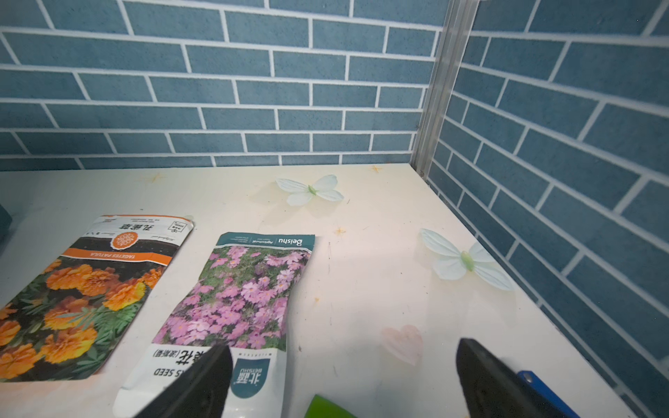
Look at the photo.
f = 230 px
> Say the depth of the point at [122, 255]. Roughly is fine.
247 millimeters
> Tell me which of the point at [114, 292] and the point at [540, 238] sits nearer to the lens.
the point at [114, 292]
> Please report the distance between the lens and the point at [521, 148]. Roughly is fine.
316 millimeters
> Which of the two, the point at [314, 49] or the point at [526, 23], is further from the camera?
the point at [314, 49]
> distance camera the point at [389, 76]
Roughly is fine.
425 millimeters
